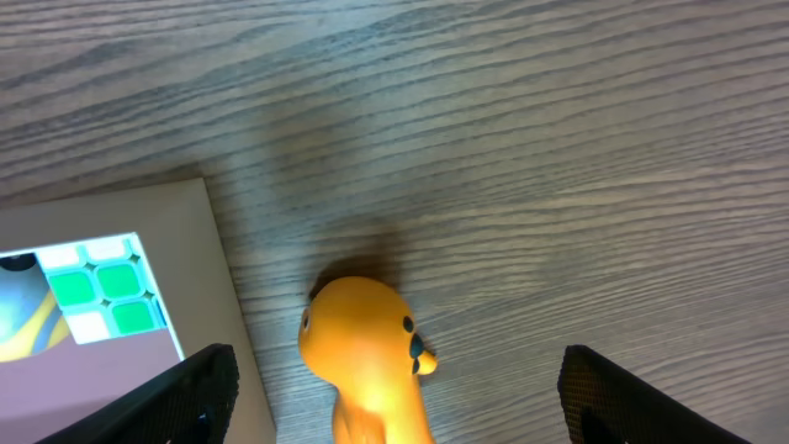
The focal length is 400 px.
Would you say the orange toy at [363, 350] is less than 0.057 meters from the gripper's fingertips? Write 1 for yes and 0 for no.
0
